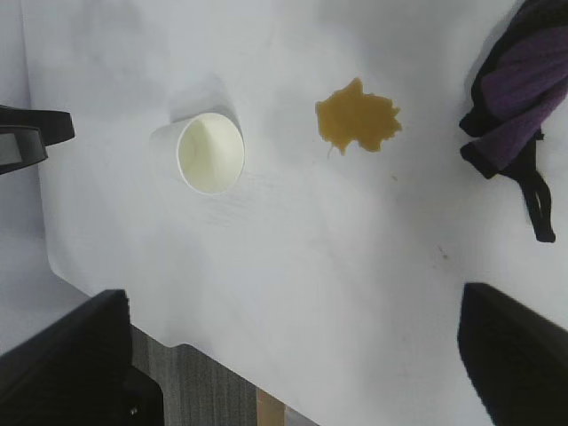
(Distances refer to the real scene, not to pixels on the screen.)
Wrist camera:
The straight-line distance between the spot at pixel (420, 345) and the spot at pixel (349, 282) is 2.7 inches.
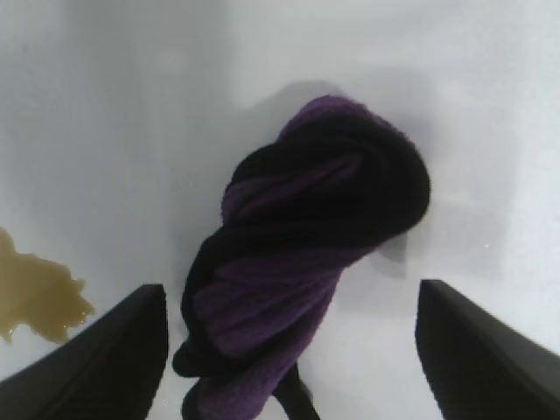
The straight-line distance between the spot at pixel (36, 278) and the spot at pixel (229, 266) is 4.2 inches.
